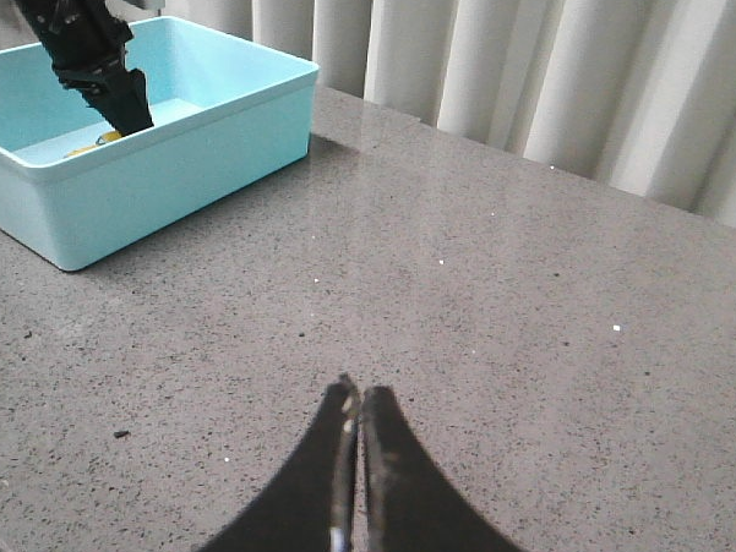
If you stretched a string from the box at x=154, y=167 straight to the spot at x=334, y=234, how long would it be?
167 millimetres
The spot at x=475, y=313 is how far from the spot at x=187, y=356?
224 millimetres
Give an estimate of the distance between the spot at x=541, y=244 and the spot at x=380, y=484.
526 millimetres
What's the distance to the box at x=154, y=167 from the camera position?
493 millimetres
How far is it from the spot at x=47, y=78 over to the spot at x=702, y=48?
654 millimetres
